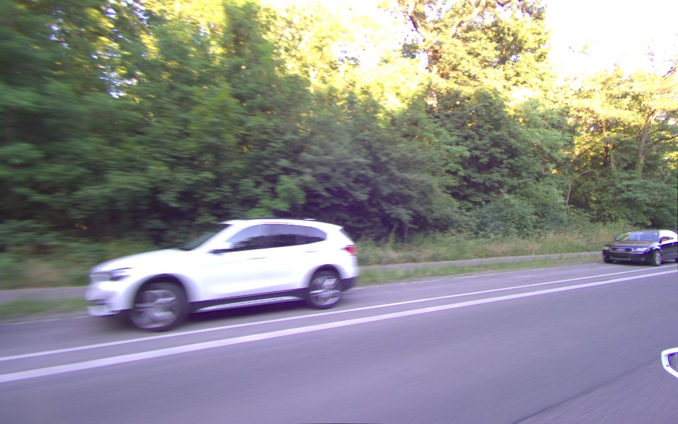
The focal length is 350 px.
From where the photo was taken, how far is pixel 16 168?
9.04 metres

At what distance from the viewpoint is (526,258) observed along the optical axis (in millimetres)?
15504

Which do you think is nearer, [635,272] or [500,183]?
[635,272]

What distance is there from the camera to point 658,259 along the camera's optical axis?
14.7m

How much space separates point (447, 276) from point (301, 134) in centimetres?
724

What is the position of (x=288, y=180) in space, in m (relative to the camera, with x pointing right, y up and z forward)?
(-1.77, 1.12, 11.68)

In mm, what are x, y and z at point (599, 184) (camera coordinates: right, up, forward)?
(23716, 2606, 32018)

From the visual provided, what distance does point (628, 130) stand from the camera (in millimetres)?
32811

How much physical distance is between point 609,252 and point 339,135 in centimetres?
1197

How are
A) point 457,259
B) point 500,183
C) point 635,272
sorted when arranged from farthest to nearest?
point 500,183
point 457,259
point 635,272

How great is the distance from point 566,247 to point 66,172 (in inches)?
966

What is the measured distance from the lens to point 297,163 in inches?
498

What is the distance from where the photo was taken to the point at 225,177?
13618mm

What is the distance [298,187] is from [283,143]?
2.20 m

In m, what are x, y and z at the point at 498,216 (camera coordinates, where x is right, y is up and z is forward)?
(9.49, -0.10, 20.99)

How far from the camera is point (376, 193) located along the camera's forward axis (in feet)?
50.8

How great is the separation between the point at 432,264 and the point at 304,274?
725 cm

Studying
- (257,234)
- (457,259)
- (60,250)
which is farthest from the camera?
(457,259)

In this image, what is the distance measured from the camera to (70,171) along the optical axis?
987 cm

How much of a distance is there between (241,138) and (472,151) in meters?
13.8

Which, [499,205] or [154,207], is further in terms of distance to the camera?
[499,205]

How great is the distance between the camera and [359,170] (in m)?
13.8

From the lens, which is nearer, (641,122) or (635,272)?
(635,272)
